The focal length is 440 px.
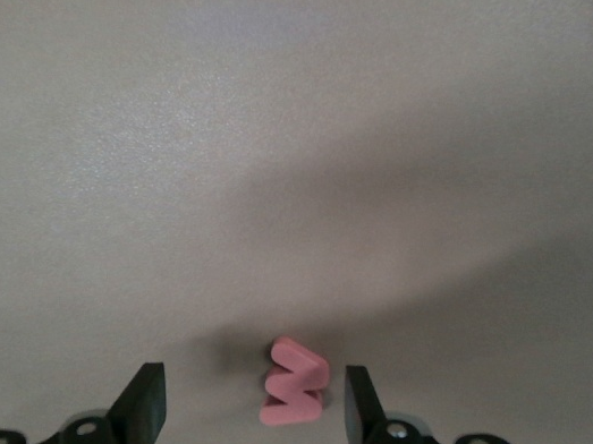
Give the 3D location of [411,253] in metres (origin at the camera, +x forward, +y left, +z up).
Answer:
(0.168, -0.043, -0.012)

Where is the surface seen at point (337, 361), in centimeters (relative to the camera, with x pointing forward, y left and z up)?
(17.6, -1.6, -5.6)

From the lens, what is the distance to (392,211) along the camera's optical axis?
0.166 m

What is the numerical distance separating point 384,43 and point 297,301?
10.2 cm

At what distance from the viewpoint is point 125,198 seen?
0.173 m

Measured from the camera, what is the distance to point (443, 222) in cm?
16.5

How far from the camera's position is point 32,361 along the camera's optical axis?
0.615 feet

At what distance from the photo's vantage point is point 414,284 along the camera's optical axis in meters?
0.169

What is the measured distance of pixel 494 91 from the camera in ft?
0.514

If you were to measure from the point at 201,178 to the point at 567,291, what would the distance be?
145mm

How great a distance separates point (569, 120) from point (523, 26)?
3.7 centimetres

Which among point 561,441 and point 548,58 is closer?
point 548,58

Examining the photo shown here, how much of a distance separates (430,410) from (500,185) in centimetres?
9.3

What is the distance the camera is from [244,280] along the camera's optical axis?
17.4 cm

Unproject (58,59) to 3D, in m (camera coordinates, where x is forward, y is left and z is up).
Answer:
(0.167, 0.092, 0.063)

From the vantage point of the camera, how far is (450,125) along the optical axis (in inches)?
6.28

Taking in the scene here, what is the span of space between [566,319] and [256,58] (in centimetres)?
15.3

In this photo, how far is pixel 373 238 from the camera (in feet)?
0.551

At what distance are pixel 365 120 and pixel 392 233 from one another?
1.71 inches

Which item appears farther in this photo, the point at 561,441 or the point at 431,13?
the point at 561,441
